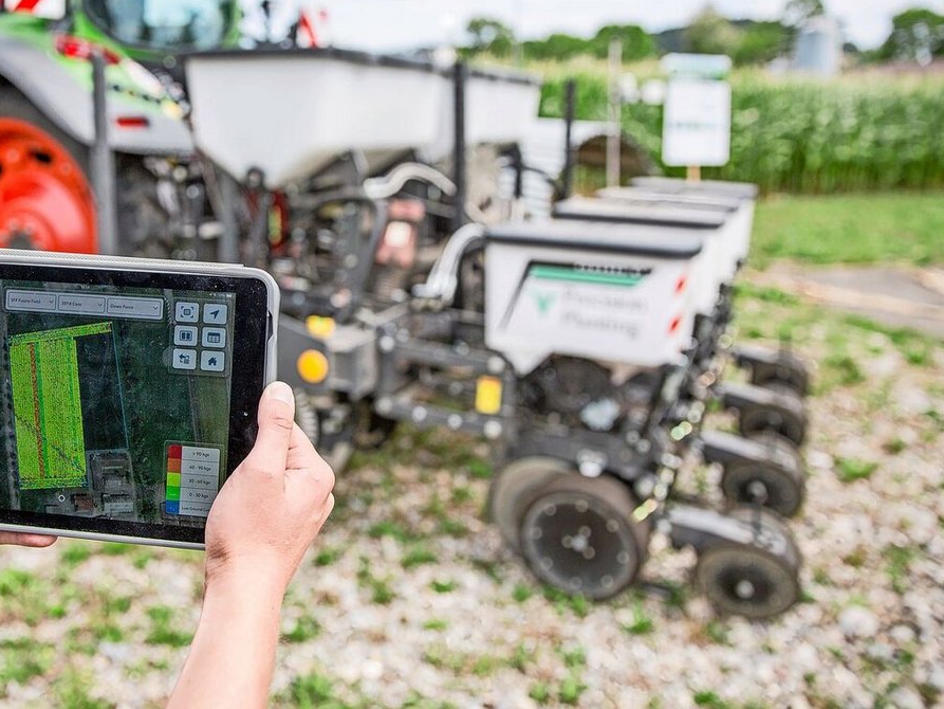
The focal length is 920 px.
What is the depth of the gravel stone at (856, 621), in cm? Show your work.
Opposite edges: (838, 621), (879, 621)
Actual size ≈ 12.3 cm
Size in the image = 879 - 838 = 41 px
Distance from the camera = focal length * actual size / size in the image = 920 * 12.3 / 41 = 276.0 cm
